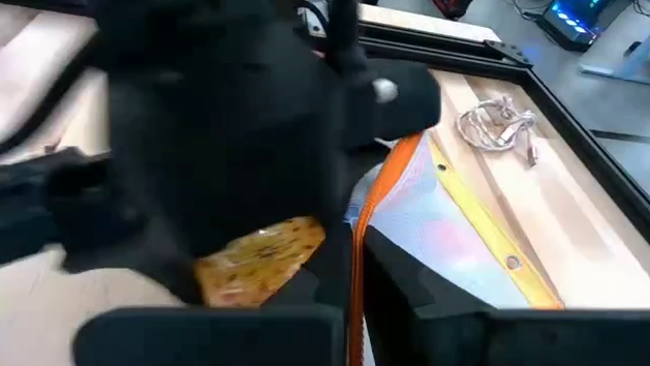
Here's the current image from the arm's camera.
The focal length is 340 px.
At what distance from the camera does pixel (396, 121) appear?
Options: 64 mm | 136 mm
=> 136 mm
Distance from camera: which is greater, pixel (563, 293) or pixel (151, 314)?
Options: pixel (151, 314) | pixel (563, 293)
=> pixel (563, 293)
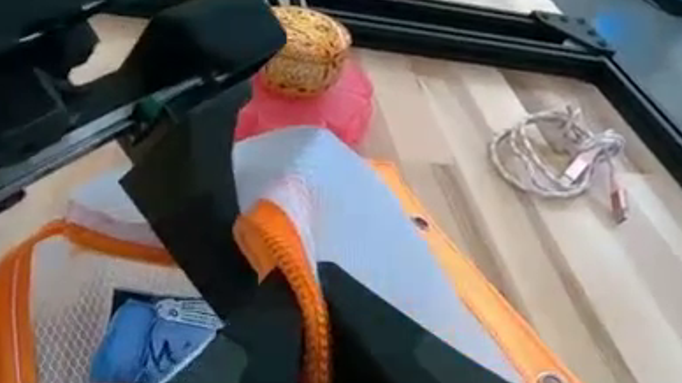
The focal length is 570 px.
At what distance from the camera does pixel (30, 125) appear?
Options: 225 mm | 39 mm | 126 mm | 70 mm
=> 126 mm
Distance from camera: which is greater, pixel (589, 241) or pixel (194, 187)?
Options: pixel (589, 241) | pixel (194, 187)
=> pixel (589, 241)
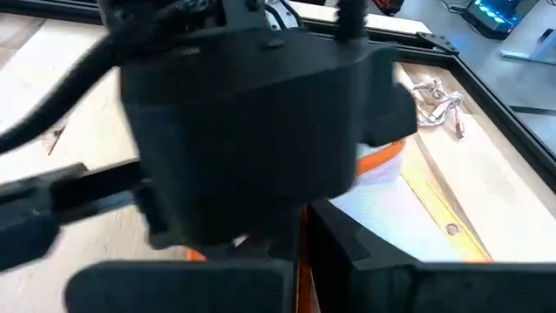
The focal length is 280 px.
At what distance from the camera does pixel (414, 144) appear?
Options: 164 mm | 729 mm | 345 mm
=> 345 mm
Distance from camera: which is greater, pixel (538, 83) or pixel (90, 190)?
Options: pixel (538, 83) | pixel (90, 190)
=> pixel (538, 83)
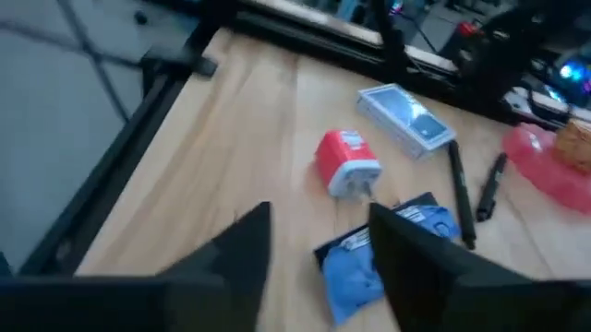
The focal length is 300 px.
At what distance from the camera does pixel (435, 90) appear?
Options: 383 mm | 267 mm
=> 383 mm
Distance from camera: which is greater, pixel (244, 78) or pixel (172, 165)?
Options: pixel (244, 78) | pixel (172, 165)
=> pixel (244, 78)
